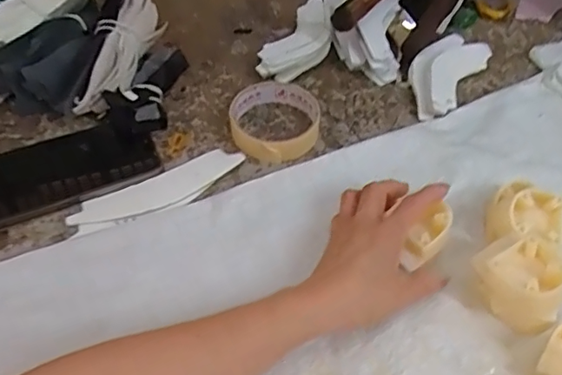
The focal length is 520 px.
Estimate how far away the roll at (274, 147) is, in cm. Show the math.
Edge pixels: (228, 120), (320, 120)
Real size ≈ 8.8 cm
Size in the image = 320 - 228 = 92 px
Distance from the camera = focal length × real size / size in the image = 520 × 8.8 / 92 = 49.7 cm
